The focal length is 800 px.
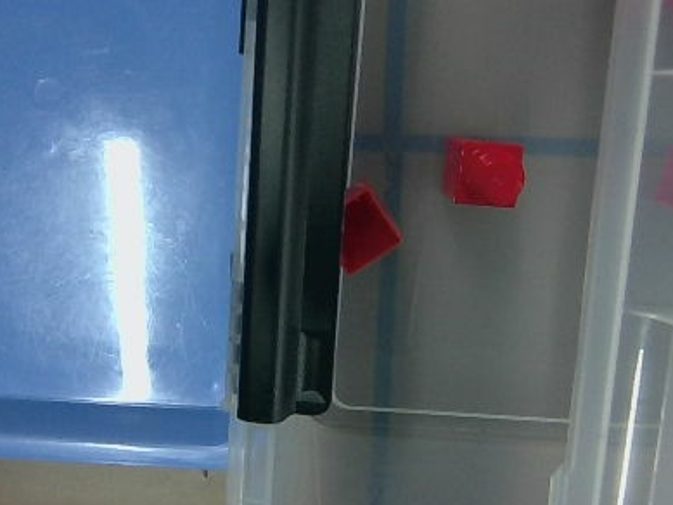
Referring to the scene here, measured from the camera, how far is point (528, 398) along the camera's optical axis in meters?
0.460

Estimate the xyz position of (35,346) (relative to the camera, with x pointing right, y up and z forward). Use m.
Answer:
(-0.167, -0.053, 0.440)

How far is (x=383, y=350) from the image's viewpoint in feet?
1.473

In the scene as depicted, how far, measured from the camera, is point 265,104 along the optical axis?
0.815 ft

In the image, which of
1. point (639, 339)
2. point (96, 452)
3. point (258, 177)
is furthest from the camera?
point (639, 339)

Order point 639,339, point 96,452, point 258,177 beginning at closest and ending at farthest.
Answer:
point 258,177, point 96,452, point 639,339

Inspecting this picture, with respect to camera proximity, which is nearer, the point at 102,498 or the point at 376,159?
the point at 376,159

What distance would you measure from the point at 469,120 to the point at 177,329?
0.641 ft

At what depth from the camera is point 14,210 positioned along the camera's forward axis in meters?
0.425

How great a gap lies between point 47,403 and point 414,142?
25.0 centimetres

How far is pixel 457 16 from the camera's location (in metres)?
0.417

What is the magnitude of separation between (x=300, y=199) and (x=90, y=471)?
277 mm

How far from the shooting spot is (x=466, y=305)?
0.447 m

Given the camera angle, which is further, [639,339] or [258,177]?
[639,339]

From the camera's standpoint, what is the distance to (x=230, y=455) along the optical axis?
0.284m

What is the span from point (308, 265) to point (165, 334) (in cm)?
20.1

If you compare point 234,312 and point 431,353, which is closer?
point 234,312

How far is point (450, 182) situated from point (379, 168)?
4.2cm

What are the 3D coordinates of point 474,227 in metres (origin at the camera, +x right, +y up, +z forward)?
(0.075, 0.014, 0.439)

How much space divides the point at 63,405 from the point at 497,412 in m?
0.245

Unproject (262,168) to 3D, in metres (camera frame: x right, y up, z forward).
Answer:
(-0.024, 0.027, 0.253)

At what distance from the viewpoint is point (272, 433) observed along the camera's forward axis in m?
0.278

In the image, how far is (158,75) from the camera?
415 mm
